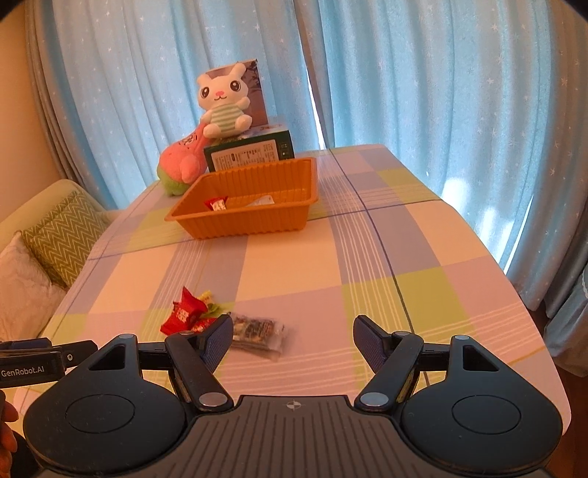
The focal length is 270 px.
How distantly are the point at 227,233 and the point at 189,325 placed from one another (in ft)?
0.67

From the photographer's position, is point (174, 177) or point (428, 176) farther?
point (428, 176)

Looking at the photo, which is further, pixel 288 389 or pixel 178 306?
pixel 178 306

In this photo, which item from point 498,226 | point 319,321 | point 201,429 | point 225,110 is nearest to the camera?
point 201,429

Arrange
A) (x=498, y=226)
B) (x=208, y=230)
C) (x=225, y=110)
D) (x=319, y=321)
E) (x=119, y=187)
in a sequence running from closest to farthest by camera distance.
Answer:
(x=319, y=321), (x=208, y=230), (x=225, y=110), (x=498, y=226), (x=119, y=187)

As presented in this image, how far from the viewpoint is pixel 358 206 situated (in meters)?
0.50

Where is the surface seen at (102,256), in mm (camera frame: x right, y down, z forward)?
(-434, 4, 524)

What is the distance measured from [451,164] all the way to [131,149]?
135.5 cm

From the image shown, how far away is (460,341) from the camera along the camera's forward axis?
7.9 cm

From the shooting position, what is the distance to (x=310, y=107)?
29.82 inches

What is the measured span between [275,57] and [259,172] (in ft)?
1.35

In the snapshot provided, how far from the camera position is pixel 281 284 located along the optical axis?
1.249ft

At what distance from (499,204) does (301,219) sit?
803 millimetres

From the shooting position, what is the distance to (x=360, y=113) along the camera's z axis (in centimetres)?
79.2

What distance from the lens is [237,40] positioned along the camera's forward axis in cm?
69.9

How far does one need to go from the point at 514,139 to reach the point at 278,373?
952 mm

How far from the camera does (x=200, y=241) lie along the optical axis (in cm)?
49.9

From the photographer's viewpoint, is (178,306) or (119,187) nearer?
(178,306)

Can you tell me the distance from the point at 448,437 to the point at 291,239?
0.42 meters

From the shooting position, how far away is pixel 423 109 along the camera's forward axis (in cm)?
70.3

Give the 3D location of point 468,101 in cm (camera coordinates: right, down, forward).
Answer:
(56.2, -48.9, 64.3)

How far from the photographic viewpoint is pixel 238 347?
30.5cm

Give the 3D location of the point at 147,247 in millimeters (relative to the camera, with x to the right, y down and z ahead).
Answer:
(-301, -15, 517)
